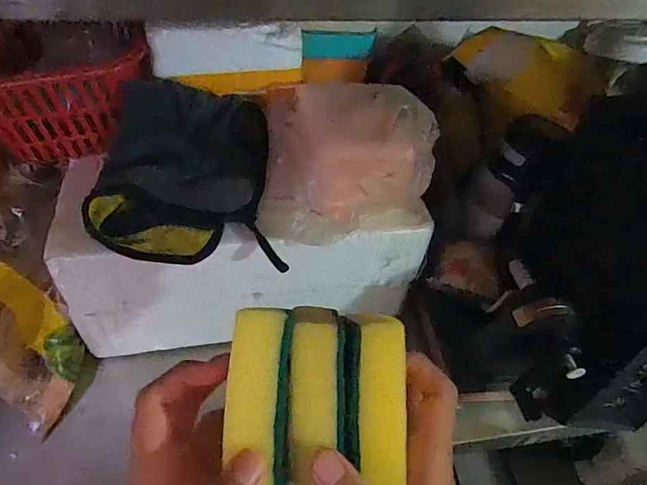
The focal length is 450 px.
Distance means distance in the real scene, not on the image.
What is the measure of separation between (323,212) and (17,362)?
31.4 cm

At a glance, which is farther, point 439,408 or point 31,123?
point 31,123

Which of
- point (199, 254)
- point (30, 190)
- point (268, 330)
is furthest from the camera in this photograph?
point (30, 190)

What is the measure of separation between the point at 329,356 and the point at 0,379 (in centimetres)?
35.0

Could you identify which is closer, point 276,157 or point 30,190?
point 276,157

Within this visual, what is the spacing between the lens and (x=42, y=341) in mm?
417

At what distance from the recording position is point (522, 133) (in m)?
0.513

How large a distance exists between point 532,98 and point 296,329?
42.6 centimetres

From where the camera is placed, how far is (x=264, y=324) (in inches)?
8.41

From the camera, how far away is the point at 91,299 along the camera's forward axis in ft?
1.346

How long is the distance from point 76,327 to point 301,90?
31.9 cm

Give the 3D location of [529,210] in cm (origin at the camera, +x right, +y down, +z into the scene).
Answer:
(23.0, -3.6, 50.4)

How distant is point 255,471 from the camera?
201 millimetres

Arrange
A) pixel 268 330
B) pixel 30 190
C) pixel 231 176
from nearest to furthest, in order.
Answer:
pixel 268 330 → pixel 231 176 → pixel 30 190

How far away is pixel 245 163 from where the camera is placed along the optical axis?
42.3 centimetres

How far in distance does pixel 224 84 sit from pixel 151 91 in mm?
67

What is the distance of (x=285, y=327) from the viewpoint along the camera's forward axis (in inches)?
8.50

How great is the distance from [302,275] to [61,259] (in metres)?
0.212

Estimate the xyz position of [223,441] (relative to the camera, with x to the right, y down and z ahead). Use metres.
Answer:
(-0.046, 0.093, 0.206)

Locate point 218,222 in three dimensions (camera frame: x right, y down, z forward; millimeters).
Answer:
(-96, -18, 406)

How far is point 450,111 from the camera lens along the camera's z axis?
56.4cm

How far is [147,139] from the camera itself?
42.5 cm

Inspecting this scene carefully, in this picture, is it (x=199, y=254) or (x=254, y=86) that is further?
(x=254, y=86)
